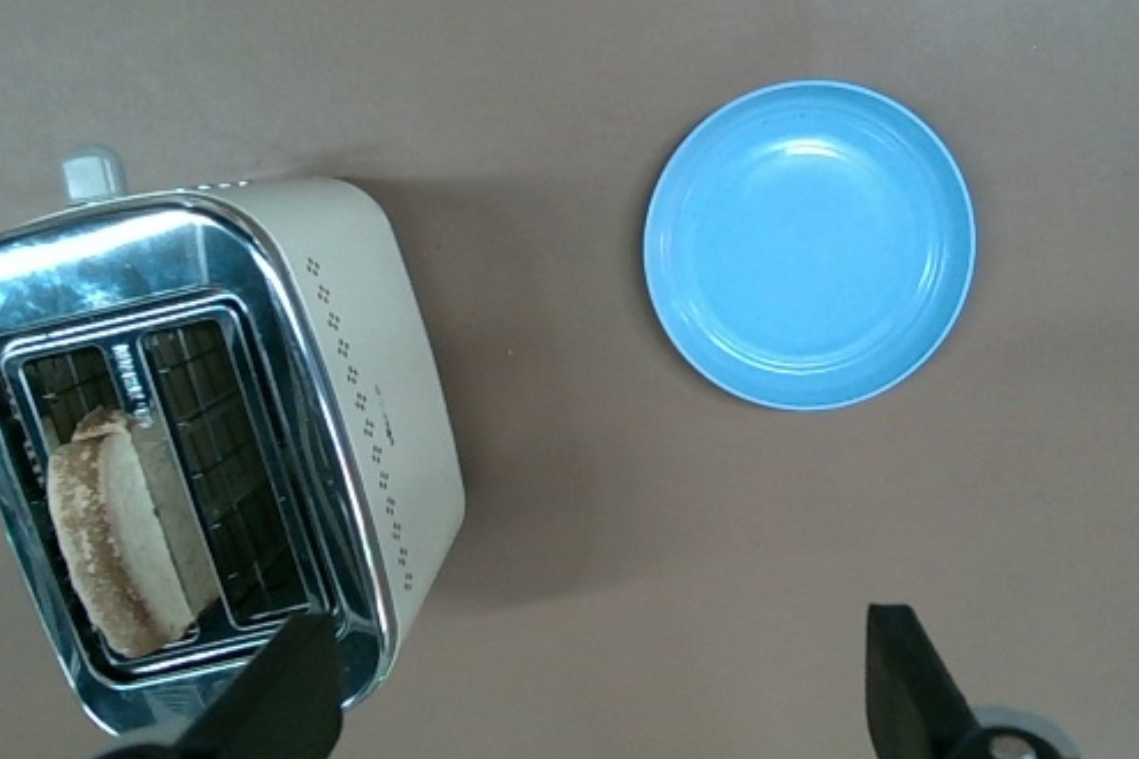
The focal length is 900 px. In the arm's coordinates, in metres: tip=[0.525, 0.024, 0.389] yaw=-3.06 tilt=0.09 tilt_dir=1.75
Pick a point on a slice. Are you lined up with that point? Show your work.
Slice: pixel (123, 520)
Where the gripper would land: (643, 278)
Error right in the image ~ -0.207 m
Error up in the image ~ -0.060 m
Image right, in the arm's axes = (cos(yaw), sin(yaw)) = (cos(-3.06), sin(-3.06)) = (-0.997, -0.082)
Image up, in the arm's axes = (-sin(yaw), cos(yaw)) = (0.082, -0.997)
Move = error right * image right + error up * image up = -0.207 * (-0.997, -0.082) + (-0.060) * (0.082, -0.997) = (0.201, 0.077) m
New position = tip + move = (0.525, 0.024) + (0.201, 0.077) = (0.726, 0.101) m
Distance to move = sqrt(0.201**2 + 0.077**2) = 0.215 m
Lined up (within 0.02 m)? 0.215 >= 0.02, so no
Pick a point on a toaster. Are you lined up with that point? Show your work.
Toaster: pixel (240, 313)
Where the gripper would land: (643, 278)
Error right in the image ~ -0.166 m
Error up in the image ~ 0.018 m (as if seen from straight overhead; perspective puts the point's pixel below the landing spot)
Image right, in the arm's axes = (cos(yaw), sin(yaw)) = (cos(-3.06), sin(-3.06)) = (-0.997, -0.082)
Image up, in the arm's axes = (-sin(yaw), cos(yaw)) = (0.082, -0.997)
Move = error right * image right + error up * image up = -0.166 * (-0.997, -0.082) + 0.018 * (0.082, -0.997) = (0.167, -0.004) m
New position = tip + move = (0.525, 0.024) + (0.167, -0.004) = (0.692, 0.020) m
Distance to move = sqrt(0.167**2 + (-0.004)**2) = 0.167 m
Lined up (within 0.02 m)? 0.167 >= 0.02, so no
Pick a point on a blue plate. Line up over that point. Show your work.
Blue plate: pixel (808, 240)
Where the gripper would land: (643, 278)
Error right in the image ~ 0.102 m
Error up in the image ~ 0.021 m
Image right, in the arm's axes = (cos(yaw), sin(yaw)) = (cos(-3.06), sin(-3.06)) = (-0.997, -0.082)
Image up, in the arm's axes = (-sin(yaw), cos(yaw)) = (0.082, -0.997)
Move = error right * image right + error up * image up = 0.102 * (-0.997, -0.082) + 0.021 * (0.082, -0.997) = (-0.100, -0.029) m
New position = tip + move = (0.525, 0.024) + (-0.100, -0.029) = (0.425, -0.005) m
Distance to move = sqrt((-0.100)**2 + (-0.029)**2) = 0.104 m
Already lined up (within 0.02 m)? 0.104 >= 0.02, so no
